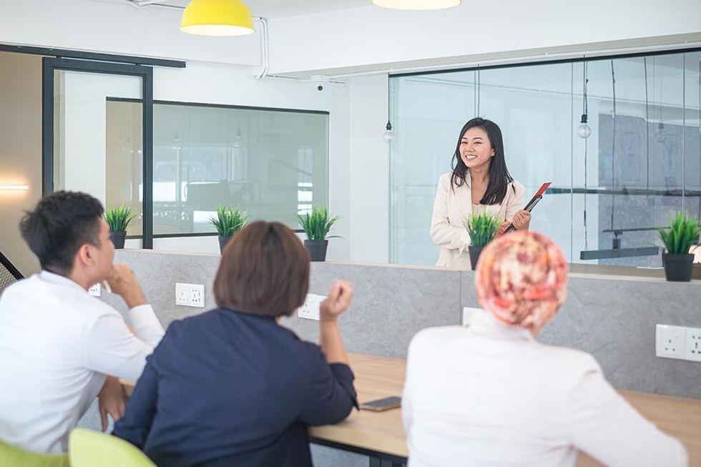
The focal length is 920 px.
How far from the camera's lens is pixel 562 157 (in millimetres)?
7047

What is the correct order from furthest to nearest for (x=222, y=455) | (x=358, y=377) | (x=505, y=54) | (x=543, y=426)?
(x=505, y=54)
(x=358, y=377)
(x=222, y=455)
(x=543, y=426)

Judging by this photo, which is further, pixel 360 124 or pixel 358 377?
pixel 360 124

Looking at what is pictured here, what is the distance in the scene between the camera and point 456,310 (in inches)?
119

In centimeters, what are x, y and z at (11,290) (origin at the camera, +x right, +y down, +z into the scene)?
(-94, 16, 255)

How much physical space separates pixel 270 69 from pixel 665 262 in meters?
5.58

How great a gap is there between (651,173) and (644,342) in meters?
4.26

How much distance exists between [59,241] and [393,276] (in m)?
1.17

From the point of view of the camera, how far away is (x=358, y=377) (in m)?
2.89

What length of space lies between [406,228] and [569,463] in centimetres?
653

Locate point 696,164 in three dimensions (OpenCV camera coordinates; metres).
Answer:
(2.42, -0.49, 6.42)

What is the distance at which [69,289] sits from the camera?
249 cm

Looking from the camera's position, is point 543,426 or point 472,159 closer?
point 543,426

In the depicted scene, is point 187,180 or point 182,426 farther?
point 187,180

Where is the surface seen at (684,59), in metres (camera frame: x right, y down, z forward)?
(2.33, -1.21, 6.39)

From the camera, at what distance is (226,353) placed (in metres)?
1.97

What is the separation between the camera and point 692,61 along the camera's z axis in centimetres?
636

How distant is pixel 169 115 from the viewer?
755 centimetres

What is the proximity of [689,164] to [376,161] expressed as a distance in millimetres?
2896

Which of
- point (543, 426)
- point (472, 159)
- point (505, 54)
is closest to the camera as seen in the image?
point (543, 426)

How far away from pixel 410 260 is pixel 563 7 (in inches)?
113

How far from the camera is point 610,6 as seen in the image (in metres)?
5.92

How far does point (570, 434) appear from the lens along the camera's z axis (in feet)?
5.26
